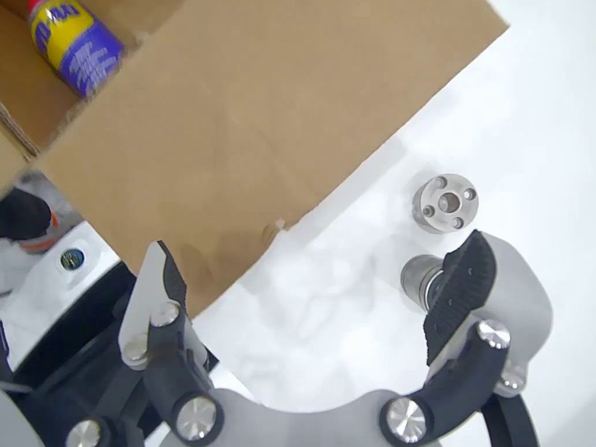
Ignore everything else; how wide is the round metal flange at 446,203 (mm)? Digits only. 63
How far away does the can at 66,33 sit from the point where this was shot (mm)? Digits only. 236
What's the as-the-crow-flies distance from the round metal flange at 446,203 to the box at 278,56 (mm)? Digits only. 213
